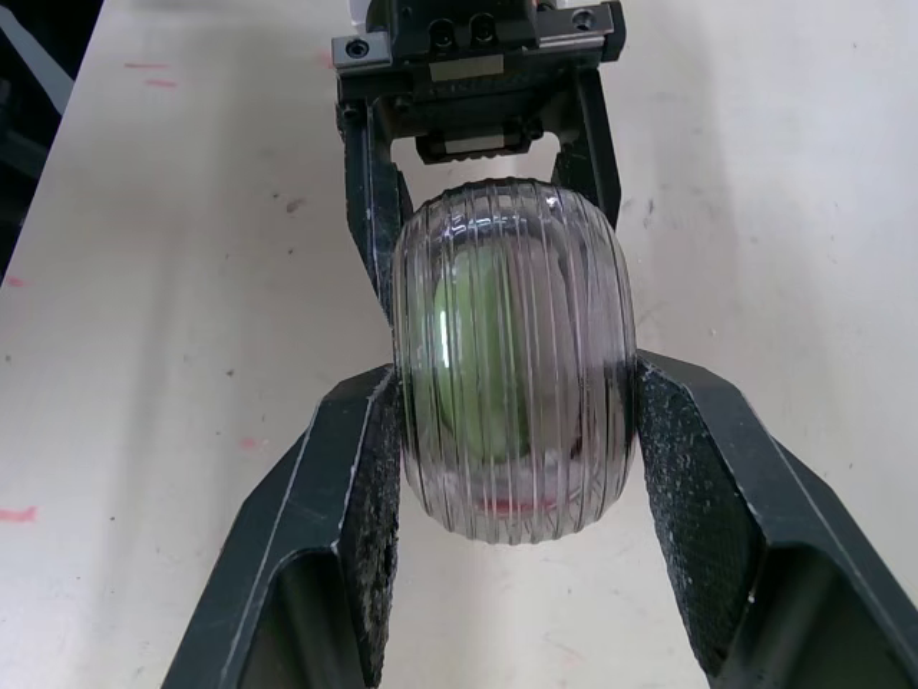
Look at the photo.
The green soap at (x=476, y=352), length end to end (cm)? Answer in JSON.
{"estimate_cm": 4}

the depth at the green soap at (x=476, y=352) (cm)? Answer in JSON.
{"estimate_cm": 9}

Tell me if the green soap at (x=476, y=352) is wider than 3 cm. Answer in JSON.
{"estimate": false}

